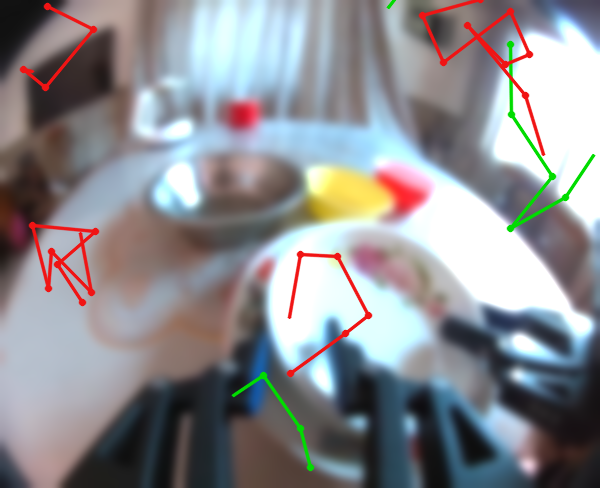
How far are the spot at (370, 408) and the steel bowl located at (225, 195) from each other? 27.3 cm
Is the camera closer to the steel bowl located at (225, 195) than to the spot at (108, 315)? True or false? False
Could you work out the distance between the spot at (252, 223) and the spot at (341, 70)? 180.4 cm
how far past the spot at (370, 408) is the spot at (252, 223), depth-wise 13.2 cm
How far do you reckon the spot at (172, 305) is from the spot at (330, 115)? 184.4 cm
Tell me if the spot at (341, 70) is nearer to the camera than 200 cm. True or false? True
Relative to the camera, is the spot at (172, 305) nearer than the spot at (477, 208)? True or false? True
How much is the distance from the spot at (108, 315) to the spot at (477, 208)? 67.7 cm
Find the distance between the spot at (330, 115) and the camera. 153.5 cm
